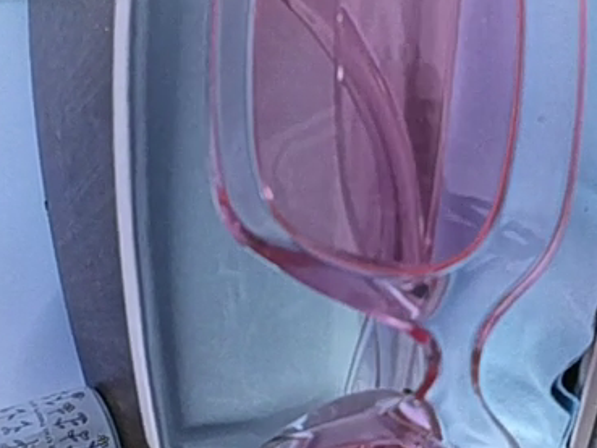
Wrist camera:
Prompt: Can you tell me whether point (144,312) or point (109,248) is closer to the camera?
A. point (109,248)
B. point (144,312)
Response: B

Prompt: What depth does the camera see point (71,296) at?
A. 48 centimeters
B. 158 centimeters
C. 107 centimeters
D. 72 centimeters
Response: A

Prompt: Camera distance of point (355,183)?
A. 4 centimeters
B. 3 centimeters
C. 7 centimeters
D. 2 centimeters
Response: C

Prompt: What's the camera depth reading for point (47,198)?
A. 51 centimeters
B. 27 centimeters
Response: A

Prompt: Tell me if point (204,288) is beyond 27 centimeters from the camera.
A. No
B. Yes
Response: A

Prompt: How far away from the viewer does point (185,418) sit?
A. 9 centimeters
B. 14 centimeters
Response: B

